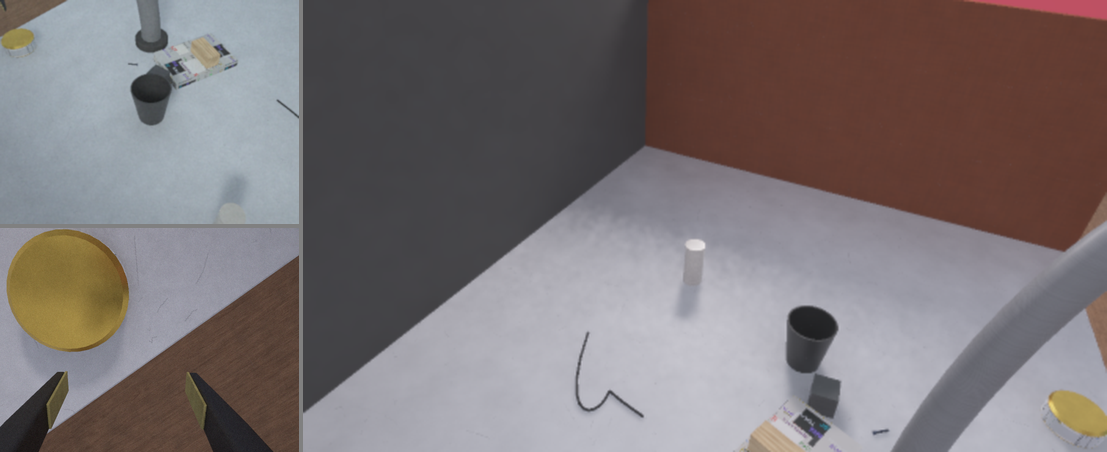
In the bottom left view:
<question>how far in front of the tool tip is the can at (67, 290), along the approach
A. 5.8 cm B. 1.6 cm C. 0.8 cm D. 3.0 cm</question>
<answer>A. 5.8 cm</answer>
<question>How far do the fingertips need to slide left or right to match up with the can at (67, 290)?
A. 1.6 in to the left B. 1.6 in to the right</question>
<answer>A. 1.6 in to the left</answer>
